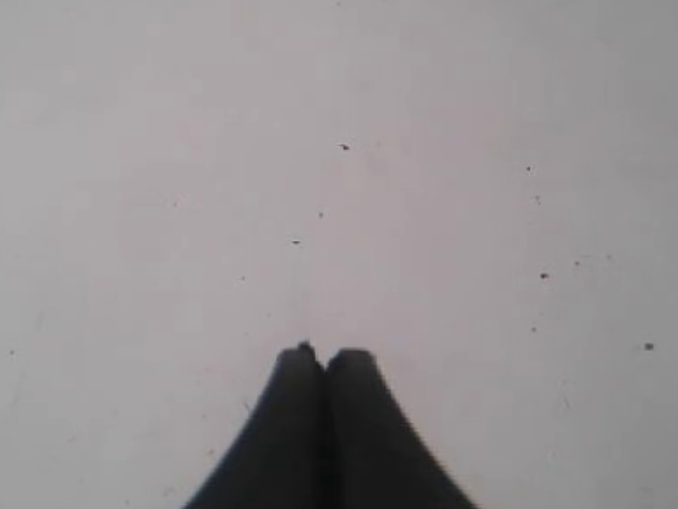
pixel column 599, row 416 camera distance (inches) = 11
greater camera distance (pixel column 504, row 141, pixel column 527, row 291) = pixel column 504, row 141
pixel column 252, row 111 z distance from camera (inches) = 16
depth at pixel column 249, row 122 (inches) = 16
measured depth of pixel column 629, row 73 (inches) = 14
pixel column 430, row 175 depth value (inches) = 14
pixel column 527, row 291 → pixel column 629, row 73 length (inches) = 5
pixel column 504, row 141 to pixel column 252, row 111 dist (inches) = 5
